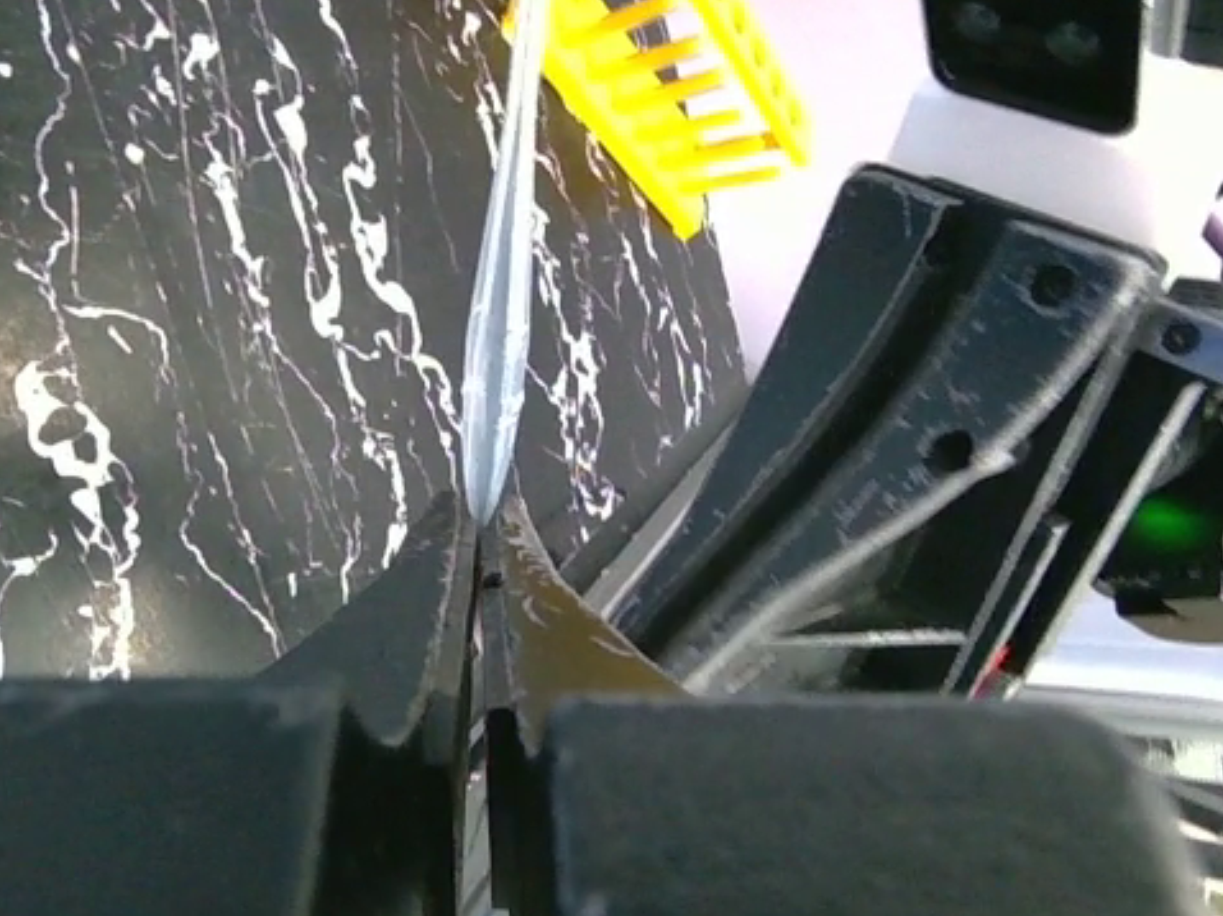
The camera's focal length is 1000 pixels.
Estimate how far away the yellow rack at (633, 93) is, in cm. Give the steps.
True size ≈ 12.4 cm
Opposite edges: (567, 103), (746, 5)
Apparent size = √((746 − 567)² + (103 − 5)²) = 204 px
Depth = focal length × true size / apparent size = 1000 × 12.4 / 204 = 60.8 cm
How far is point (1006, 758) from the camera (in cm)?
3.2
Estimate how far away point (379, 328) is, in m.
0.433
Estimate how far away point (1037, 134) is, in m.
0.188
